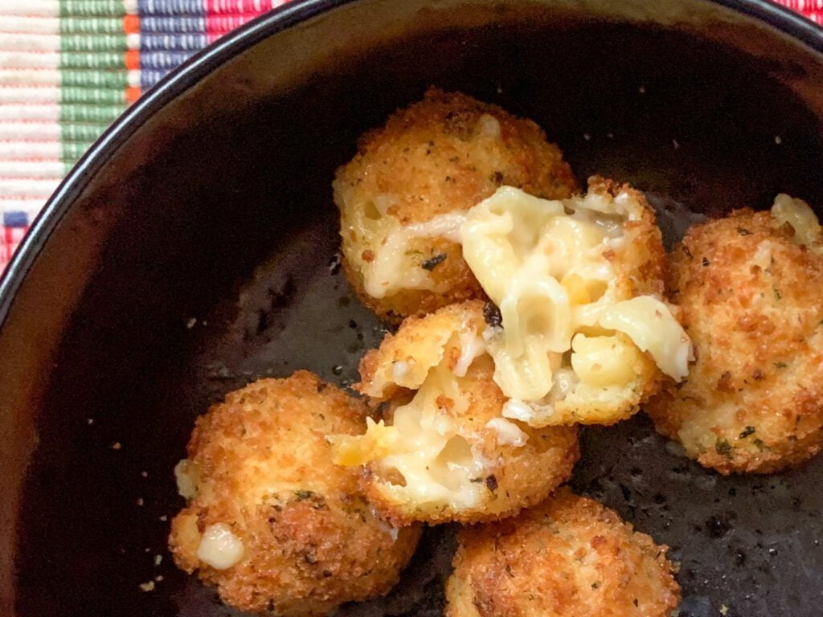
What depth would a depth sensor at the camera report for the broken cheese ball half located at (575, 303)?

25.9 cm

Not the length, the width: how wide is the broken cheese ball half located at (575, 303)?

3.9 cm

